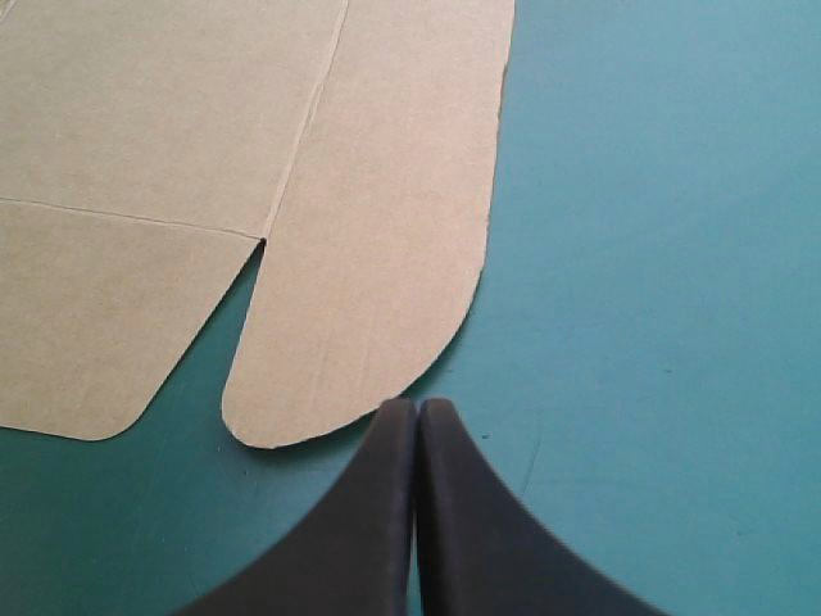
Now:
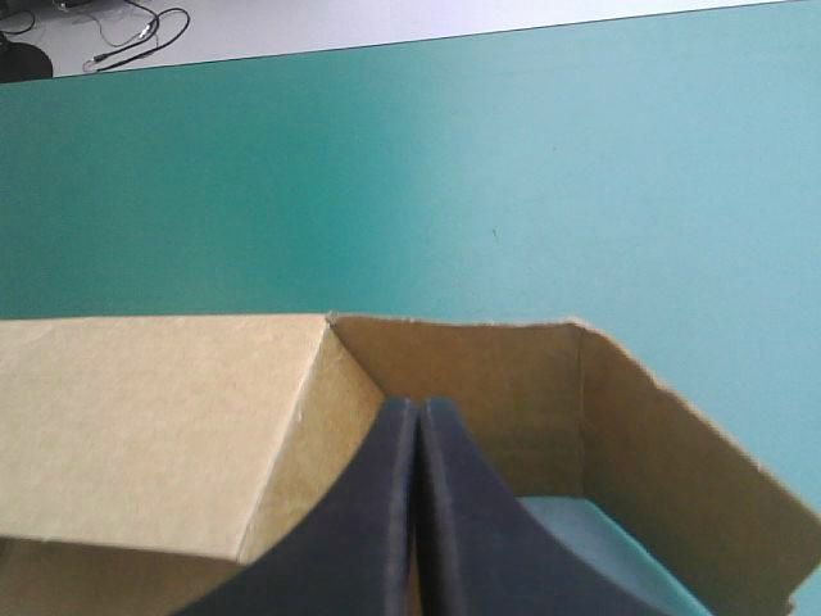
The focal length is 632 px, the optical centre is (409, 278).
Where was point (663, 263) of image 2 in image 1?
out of view
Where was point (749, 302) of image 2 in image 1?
out of view
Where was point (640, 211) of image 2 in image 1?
out of view
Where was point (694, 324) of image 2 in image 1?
out of view
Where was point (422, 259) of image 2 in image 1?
out of view
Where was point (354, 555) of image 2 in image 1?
on the gripper
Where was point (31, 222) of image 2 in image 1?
out of view
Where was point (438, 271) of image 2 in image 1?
out of view
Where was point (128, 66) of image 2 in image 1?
out of view
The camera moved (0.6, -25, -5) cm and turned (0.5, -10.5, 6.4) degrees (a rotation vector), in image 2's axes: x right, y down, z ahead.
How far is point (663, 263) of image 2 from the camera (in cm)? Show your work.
Match in image 1: out of view, so can't triangulate
Depth by eye: about 43.4 cm
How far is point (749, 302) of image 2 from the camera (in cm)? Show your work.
Match in image 1: out of view, so can't triangulate
Depth by eye: about 41.0 cm
